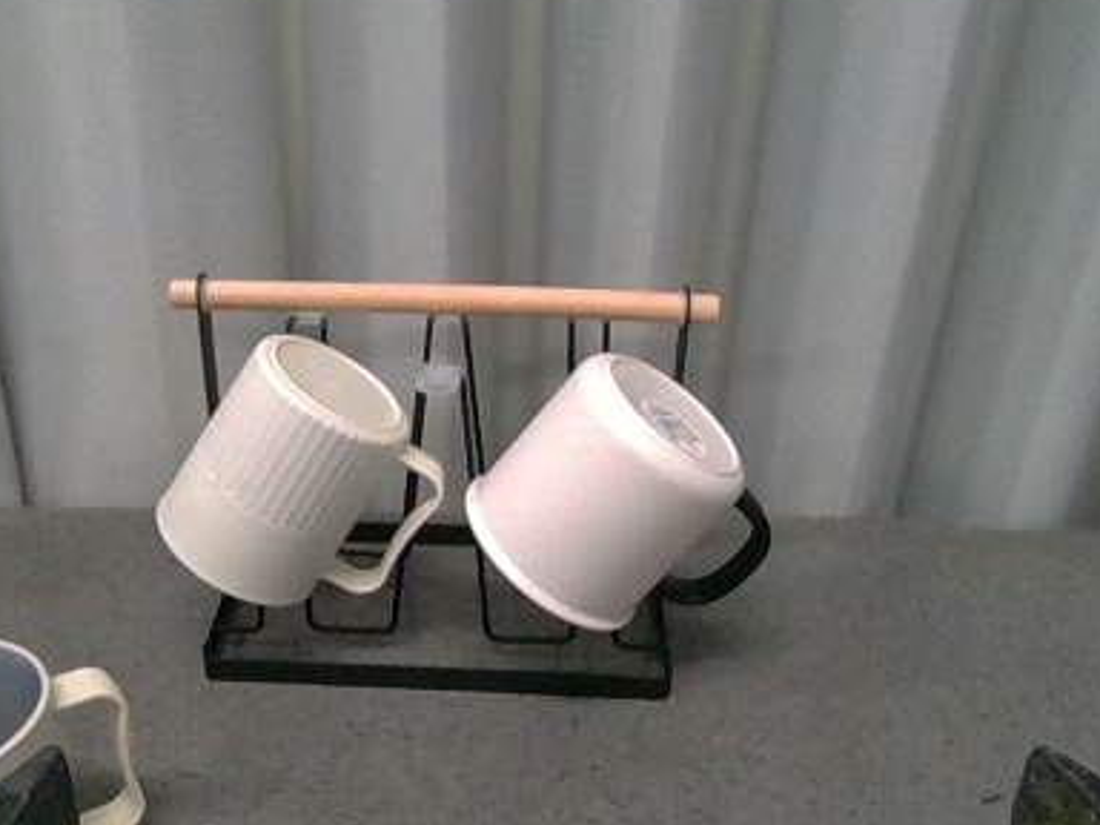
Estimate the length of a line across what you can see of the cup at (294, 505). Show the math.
Real span ≈ 11.3 cm
Edges: (235, 594), (376, 382)
Apparent span = √((376 - 235)² + (594 - 382)²) = 255 px
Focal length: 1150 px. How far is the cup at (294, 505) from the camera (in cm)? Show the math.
Distance from the camera = focal length · real span / apparent span = 1150 · 11.3 / 255 = 51.0 cm
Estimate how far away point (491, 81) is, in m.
0.59
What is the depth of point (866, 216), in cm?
61.8
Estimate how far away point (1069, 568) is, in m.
0.65
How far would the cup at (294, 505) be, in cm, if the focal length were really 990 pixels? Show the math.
Distance from the camera = focal length · real span / apparent span = 990 · 11.3 / 255 = 43.9 cm
